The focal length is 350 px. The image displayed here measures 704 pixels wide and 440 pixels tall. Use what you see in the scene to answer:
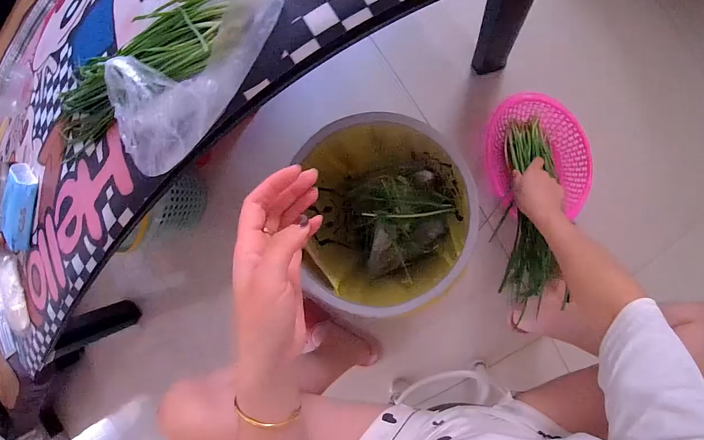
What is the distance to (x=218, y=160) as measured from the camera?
0.81 metres

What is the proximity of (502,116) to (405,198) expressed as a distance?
0.933ft

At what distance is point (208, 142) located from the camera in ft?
1.15

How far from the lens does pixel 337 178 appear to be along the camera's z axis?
0.54 metres

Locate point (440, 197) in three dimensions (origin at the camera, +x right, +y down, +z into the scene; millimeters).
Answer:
(141, -37, 545)

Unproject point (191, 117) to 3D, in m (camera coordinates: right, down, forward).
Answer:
(-0.148, -0.092, 0.280)

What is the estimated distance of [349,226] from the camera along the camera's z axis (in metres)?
0.59

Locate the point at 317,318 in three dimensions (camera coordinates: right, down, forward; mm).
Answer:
(-76, 203, 707)

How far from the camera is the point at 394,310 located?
0.43 m

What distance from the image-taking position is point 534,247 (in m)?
0.55

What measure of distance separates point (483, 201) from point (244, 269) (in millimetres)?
552

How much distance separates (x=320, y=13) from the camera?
28.2 cm

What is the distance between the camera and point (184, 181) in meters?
0.71

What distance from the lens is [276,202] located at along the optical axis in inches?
11.11

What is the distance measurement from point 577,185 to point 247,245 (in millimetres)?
619
